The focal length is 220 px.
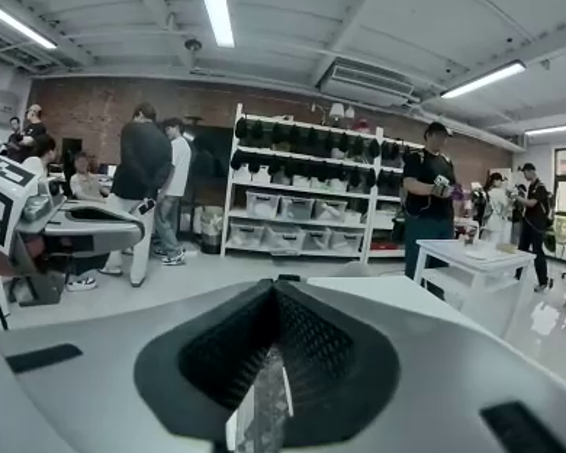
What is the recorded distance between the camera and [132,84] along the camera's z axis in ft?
9.38

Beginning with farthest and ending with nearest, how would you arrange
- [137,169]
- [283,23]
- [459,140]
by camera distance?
[459,140] → [283,23] → [137,169]

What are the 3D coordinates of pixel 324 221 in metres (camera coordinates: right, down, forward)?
(0.583, -0.064, 3.095)

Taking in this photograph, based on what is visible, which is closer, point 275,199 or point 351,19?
point 351,19

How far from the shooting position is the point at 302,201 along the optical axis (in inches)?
114.06

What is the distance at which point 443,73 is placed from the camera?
7.678 feet

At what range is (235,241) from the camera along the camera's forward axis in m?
3.00

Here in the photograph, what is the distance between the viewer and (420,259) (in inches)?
62.92

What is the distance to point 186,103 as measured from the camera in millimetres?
3061

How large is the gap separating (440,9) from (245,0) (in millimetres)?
2035

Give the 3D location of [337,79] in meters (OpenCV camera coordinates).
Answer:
(0.797, -2.038, 2.595)

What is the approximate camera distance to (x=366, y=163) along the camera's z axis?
10.047 ft

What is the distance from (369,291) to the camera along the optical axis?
451 millimetres

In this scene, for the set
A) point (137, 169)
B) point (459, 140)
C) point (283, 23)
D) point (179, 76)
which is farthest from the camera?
point (459, 140)

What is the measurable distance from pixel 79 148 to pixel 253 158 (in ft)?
9.69

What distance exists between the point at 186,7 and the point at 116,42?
5.625 feet

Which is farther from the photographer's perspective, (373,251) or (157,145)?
(373,251)

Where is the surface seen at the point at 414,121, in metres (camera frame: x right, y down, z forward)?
(2.614, -1.946, 3.604)

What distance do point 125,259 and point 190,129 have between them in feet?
6.27

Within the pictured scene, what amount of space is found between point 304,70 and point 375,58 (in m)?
1.22

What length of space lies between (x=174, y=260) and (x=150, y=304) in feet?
2.92

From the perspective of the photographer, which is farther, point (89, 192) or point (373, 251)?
point (373, 251)

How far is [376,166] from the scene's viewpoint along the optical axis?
3.02 metres
